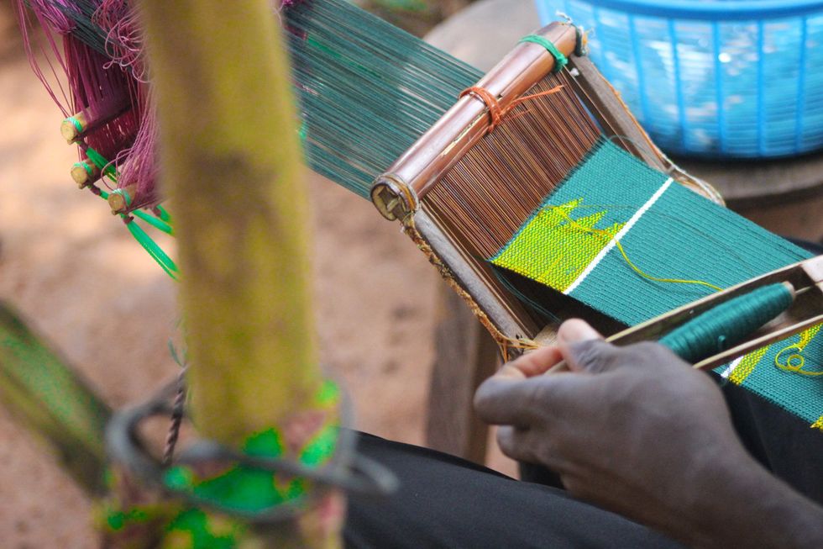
Operator: Which of the twisted wire loop at (217, 453) or the green thread spool at (728, 322) is the shorter distance from the camera?
Robot: The twisted wire loop
